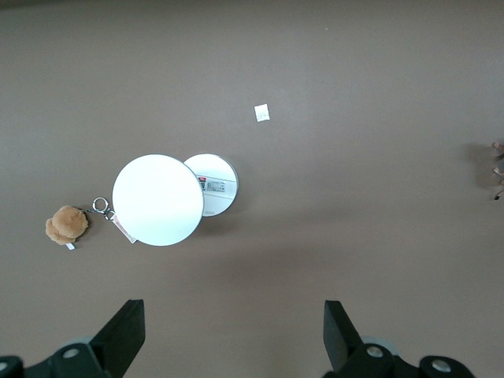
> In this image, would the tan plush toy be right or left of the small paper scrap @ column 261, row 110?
left
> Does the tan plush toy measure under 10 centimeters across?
yes
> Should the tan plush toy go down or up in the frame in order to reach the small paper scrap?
up
